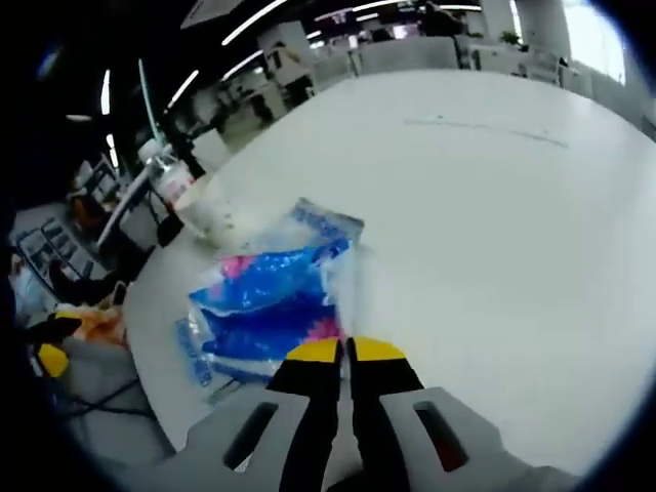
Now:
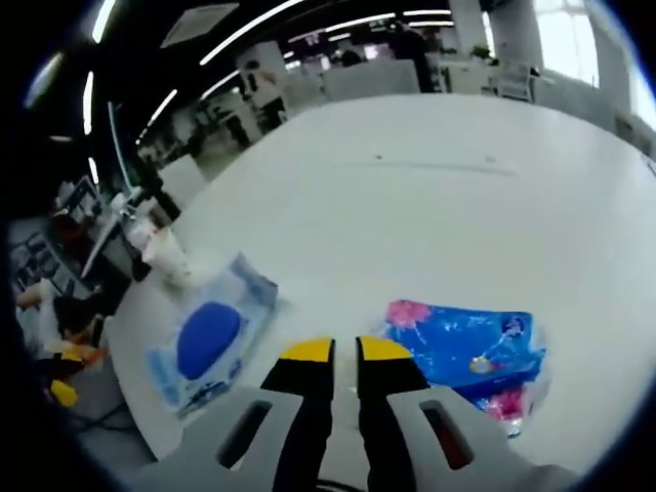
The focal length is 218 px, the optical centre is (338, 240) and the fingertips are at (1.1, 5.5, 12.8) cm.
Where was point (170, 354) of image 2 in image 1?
[204, 319]
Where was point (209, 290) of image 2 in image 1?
[260, 241]
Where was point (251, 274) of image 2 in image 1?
[322, 214]
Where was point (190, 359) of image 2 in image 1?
[233, 322]
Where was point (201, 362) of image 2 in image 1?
[250, 324]
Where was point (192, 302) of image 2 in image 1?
[237, 256]
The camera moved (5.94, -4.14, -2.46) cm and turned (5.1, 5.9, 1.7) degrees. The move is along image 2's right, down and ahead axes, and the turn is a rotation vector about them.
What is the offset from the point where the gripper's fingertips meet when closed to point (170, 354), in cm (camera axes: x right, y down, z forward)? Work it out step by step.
Same point in image 1: (204, 319)
Lens distortion: too large to triangulate
Estimated depth ≈ 18.3 cm
Right of the camera ≈ -21.1 cm
Down from the camera ≈ 14.3 cm
From the fingertips = (right, down, depth) - fingertips = (-21.1, 14.3, 18.3) - (1.1, 5.5, 12.8) = (-22.2, 8.8, 5.5) cm
Would the fingertips close on that exact spot? no
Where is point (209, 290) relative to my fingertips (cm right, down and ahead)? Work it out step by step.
Same point in image 1: (260, 241)
Lens distortion: too large to triangulate
Estimated depth ≈ 23.6 cm
Right of the camera ≈ -16.4 cm
Down from the camera ≈ 6.3 cm
From the fingertips = (right, down, depth) - fingertips = (-16.4, 6.3, 23.6) - (1.1, 5.5, 12.8) = (-17.5, 0.8, 10.8) cm
Would the fingertips close on that exact spot? no
